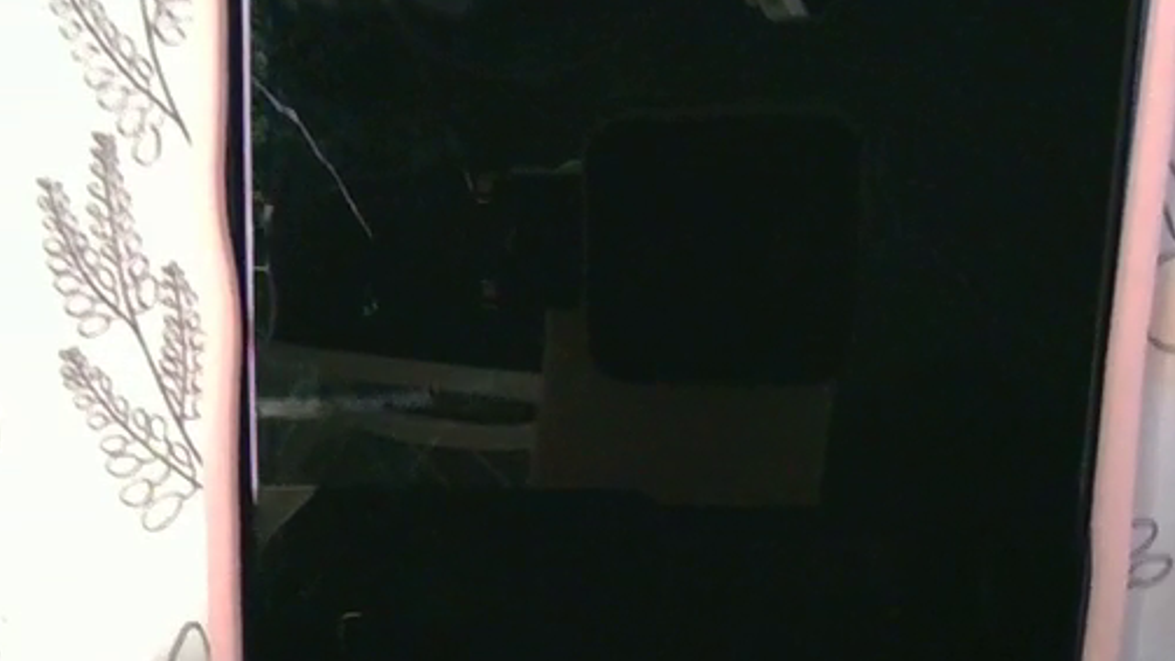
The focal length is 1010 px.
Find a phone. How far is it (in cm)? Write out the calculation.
Position in the image: (713, 101)
Opposite edges: (248, 399), (1138, 399)
Size in the image = 1138 − 248 = 890 px
True size ≈ 8.1 cm
Depth = focal length × true size / size in the image = 1010 × 8.1 / 890 = 9.2 cm
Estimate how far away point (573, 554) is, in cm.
9.3
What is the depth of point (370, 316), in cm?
9.0
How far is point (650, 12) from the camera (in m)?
0.085
